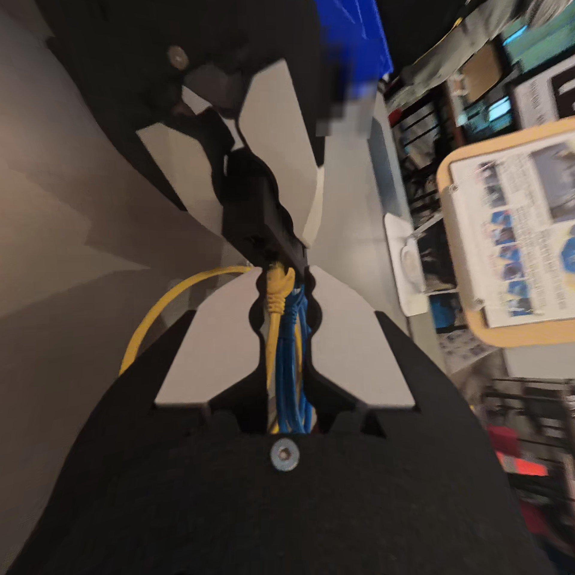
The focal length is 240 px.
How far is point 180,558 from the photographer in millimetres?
37

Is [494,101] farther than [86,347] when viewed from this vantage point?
Yes

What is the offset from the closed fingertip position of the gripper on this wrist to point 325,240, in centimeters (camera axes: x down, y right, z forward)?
(-6.0, 5.6, 20.9)

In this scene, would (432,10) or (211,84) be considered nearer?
(211,84)

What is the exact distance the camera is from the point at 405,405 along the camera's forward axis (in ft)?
0.204

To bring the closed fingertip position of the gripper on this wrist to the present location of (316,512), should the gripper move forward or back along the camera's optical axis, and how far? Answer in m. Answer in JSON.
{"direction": "back", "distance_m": 0.102}

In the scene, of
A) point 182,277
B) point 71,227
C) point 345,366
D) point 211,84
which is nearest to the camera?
point 345,366

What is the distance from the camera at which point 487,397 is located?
371.5cm

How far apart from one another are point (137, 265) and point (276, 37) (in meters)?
0.159

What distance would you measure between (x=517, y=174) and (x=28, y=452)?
63.4 cm

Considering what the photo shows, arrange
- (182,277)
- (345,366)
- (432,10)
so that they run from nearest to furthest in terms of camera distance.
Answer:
(345,366), (182,277), (432,10)

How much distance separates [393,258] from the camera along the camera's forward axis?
19.74 inches

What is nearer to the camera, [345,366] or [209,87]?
[345,366]

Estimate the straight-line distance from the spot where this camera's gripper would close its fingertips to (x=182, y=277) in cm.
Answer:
10.2

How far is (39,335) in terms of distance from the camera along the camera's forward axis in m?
0.137

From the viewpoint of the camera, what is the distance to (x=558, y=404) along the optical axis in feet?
10.136

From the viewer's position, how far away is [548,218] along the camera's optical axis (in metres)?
0.375

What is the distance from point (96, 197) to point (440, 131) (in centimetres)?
297.0

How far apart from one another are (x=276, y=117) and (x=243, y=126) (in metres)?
0.015

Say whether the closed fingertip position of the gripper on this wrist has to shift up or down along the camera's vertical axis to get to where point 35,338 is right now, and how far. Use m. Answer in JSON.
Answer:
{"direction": "down", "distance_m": 0.038}

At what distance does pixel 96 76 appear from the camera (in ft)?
0.292

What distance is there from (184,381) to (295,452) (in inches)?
1.41

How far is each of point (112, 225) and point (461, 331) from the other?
2.568 m

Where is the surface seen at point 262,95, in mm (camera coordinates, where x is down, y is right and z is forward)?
(-74, -10, 92)

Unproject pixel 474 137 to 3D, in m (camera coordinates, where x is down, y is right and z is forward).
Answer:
(-1.420, 1.771, 2.285)

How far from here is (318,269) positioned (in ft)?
0.396

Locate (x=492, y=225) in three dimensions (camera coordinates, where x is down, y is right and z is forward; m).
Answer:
(-0.101, 0.335, 0.394)
